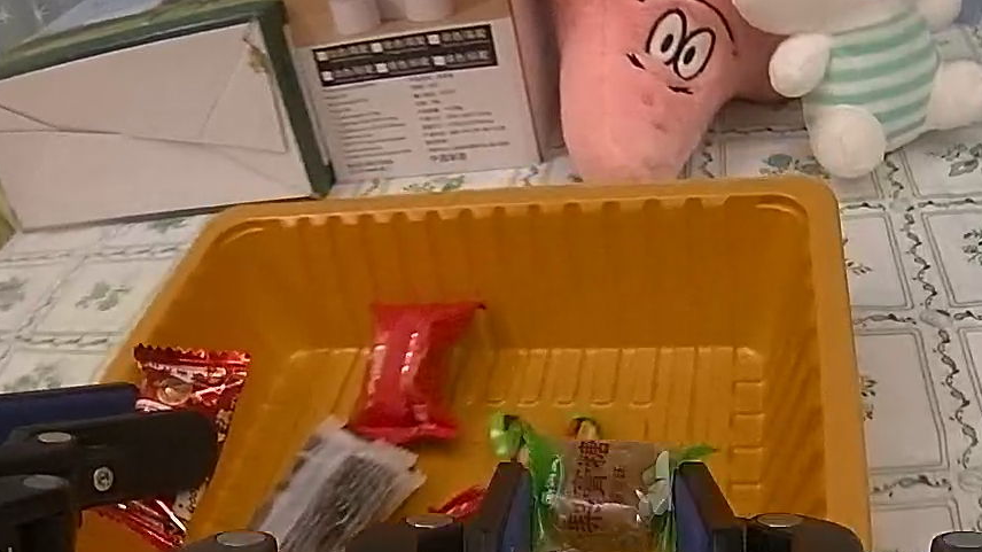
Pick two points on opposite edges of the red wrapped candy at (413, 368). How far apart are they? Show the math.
True size ~ 5.5 cm
Opposite edges: (400, 443), (426, 305)
Size in the image = sqrt((426 - 400)**2 + (443 - 305)**2) = 140 px
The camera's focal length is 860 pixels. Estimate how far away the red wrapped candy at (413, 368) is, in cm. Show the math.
Distance from the camera = focal length * true size / size in the image = 860 * 5.5 / 140 = 33.8 cm
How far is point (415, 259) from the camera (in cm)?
34.7
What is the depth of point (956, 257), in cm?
37.0
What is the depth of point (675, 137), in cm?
42.1
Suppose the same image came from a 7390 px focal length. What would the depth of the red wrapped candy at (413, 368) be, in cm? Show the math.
Distance from the camera = focal length * true size / size in the image = 7390 * 5.5 / 140 = 290.3 cm
